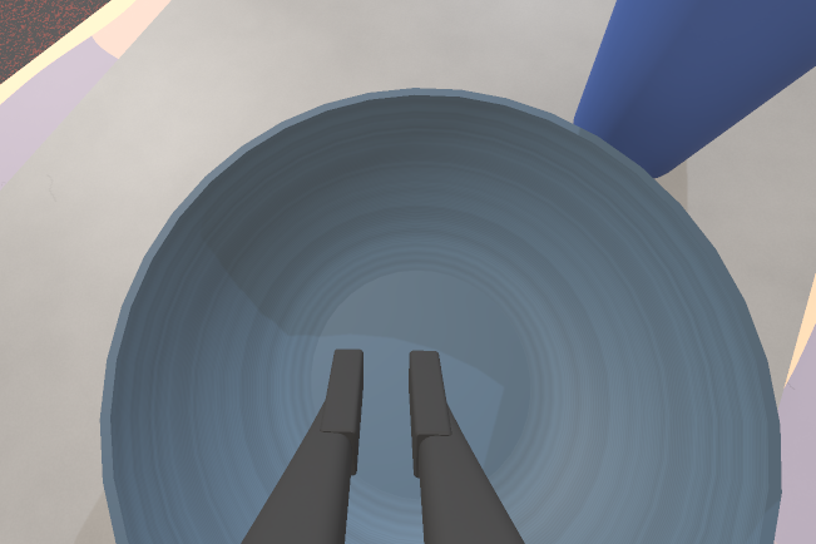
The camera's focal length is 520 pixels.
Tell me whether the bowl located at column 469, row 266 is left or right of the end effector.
The bowl located at column 469, row 266 is positioned to the gripper's right.
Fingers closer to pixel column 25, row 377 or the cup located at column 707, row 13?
Between the cup located at column 707, row 13 and pixel column 25, row 377, the end effector is closest to the cup located at column 707, row 13.
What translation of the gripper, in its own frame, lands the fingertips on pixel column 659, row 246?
Relative to the jaws and in their own frame, pixel column 659, row 246 is 86 mm to the right, 25 mm up and 33 mm forward.
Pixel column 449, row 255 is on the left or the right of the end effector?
To reach pixel column 449, row 255, the hand has to go right.
